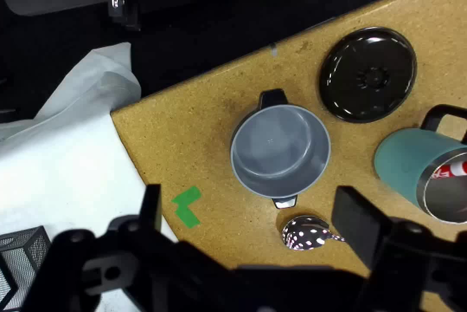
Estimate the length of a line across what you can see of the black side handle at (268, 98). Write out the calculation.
Actual size: about 3.1 cm
Edges: (259, 101), (285, 95)
Apparent size = sqrt((285 - 259)^2 + (101 - 95)^2) = 27 px
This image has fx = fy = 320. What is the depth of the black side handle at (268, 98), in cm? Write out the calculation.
Depth = focal length * actual size / apparent size = 320 * 3.1 / 27 = 36.7 cm
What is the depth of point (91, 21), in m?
1.105
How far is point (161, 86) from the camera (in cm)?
116.5
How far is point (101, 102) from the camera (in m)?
0.512
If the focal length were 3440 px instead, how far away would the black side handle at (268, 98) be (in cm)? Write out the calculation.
Depth = focal length * actual size / apparent size = 3440 * 3.1 / 27 = 395.0 cm
